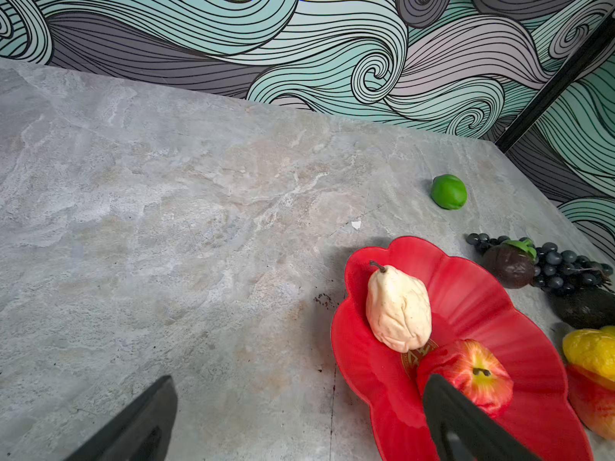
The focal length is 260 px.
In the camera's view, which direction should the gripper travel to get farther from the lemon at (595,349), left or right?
Left.

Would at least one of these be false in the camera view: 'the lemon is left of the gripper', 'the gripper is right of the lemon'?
Yes.

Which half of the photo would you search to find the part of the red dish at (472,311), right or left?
Right.

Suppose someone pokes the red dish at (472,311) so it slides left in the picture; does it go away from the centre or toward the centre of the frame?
Toward the centre.

